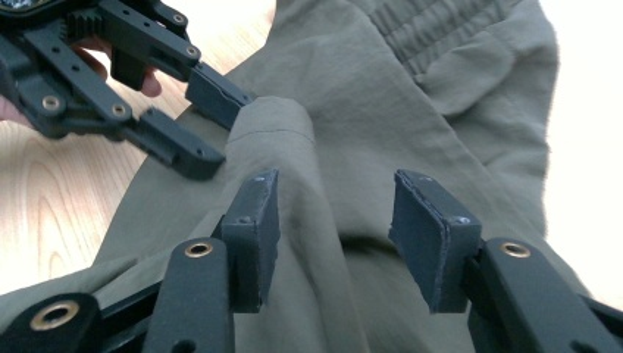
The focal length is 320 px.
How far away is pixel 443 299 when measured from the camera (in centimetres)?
7.5

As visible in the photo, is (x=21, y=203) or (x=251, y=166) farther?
(x=21, y=203)

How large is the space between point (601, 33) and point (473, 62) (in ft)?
0.322

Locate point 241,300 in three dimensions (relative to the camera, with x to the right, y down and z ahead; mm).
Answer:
(-15, 28, 71)

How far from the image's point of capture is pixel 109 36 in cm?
16.2

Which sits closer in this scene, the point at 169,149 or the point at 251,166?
the point at 251,166

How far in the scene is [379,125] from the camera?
0.595ft

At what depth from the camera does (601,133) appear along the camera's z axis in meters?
0.180

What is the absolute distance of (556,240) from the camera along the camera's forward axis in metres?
0.157

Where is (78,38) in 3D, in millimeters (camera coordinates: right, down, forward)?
(-113, -67, 154)

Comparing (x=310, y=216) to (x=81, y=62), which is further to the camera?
(x=81, y=62)

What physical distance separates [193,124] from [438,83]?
154 mm

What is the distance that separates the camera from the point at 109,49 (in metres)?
0.174

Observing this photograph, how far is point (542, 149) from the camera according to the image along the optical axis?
0.176m

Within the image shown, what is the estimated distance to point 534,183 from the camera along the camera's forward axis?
0.169 m

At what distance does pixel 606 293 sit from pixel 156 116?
21.6 cm

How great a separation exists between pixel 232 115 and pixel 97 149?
141 mm
